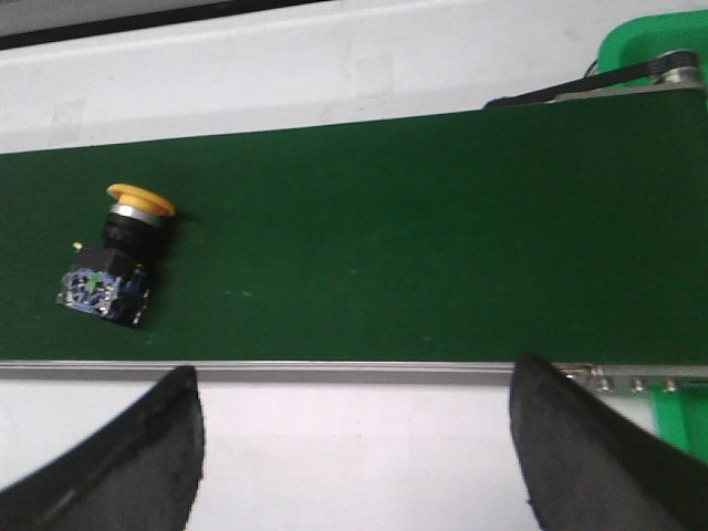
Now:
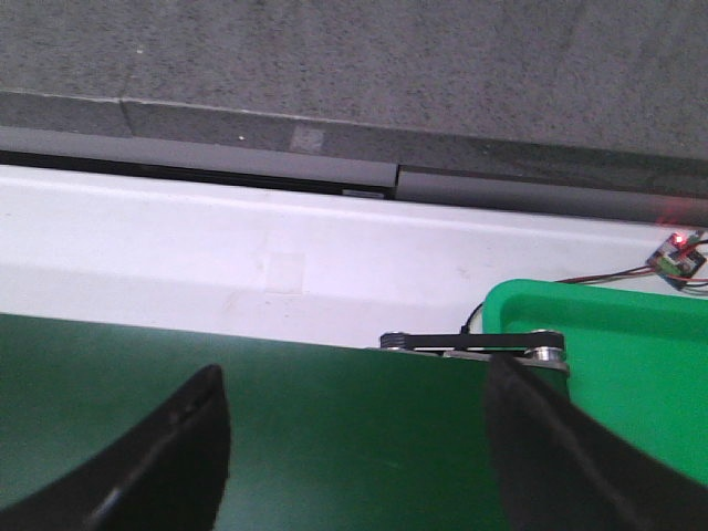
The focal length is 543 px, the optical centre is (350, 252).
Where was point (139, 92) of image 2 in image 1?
out of view
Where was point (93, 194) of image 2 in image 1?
[179, 43]
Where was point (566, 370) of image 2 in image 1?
[703, 88]
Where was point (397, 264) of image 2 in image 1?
[494, 42]
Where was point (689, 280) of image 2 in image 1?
out of view
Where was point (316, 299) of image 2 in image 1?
[411, 95]
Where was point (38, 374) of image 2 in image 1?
[164, 188]
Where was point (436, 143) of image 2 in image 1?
out of view
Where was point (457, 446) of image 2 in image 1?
[577, 185]
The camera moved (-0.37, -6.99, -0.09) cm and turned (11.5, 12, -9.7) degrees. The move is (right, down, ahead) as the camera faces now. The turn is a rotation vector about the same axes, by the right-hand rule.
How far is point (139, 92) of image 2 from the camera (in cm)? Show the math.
In image 1: out of view, so can't triangulate
Depth: about 42.1 cm
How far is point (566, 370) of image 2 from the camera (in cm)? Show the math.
In image 1: (703, 88)
Lens distortion: small
Corrected for the turn = (703, 88) rotated by (-11.5, -12, 9.7) degrees = (562, 256)
Disparity in y = 256 - 370 = -114 px
Pixels from centre = 256 - 252 = 4 px
Depth = (focal length * move down - pixels from centre * move ahead) / disparity = (543 * (-6.99) - 4 * (-0.09)) / (-114) = (-3795.57 - (-0.36)) / (-114) = -3795.21 / (-114) = 33.3 cm
